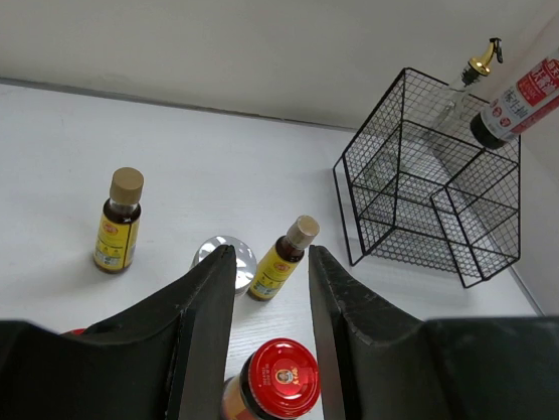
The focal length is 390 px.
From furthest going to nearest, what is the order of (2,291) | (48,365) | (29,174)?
(29,174)
(2,291)
(48,365)

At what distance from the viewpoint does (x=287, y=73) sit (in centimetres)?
73.6

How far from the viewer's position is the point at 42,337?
3.8cm

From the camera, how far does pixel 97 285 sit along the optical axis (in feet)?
1.472

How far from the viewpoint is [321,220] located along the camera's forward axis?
0.663 metres

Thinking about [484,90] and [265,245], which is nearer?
[265,245]

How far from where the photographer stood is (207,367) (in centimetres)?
9.6

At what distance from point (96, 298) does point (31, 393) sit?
44.9 centimetres

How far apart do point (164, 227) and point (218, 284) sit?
1.450 ft

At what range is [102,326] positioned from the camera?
74mm

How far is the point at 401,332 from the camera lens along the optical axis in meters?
0.068

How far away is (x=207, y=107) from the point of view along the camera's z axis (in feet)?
2.431

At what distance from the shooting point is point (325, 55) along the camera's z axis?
731 mm

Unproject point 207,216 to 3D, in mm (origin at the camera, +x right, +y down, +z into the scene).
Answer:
(-104, 9, 573)

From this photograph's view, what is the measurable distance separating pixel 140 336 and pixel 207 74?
68.2 cm

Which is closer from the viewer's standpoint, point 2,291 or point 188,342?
point 188,342

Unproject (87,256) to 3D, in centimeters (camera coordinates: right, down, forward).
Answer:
(-22.5, 5.4, 46.5)

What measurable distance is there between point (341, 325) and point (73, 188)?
52.1cm

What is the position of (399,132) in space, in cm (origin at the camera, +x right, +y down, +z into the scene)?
(17.9, -11.5, 58.0)

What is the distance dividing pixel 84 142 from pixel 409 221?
22.78 inches

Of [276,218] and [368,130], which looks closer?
[276,218]

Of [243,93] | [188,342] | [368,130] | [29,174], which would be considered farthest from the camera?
[368,130]

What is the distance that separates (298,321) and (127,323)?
47.2cm
